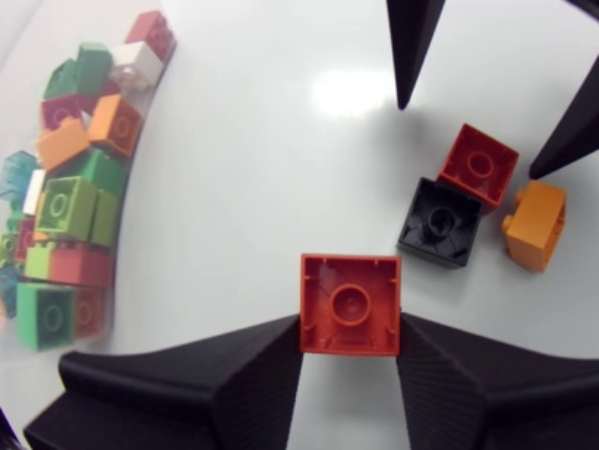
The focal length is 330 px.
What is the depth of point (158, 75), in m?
0.188
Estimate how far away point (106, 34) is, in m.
0.122
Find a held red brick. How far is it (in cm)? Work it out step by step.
Position in the image: (350, 305)
Edges: (348, 355), (350, 256)
Size in pixels = sqrt((350 - 348)^2 + (355 - 256)^2) = 99 px
True size ≈ 3.1 cm
Distance from the camera = focal length * true size / size in pixels = 330 * 3.1 / 99 = 10.3 cm
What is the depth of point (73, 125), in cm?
11.9
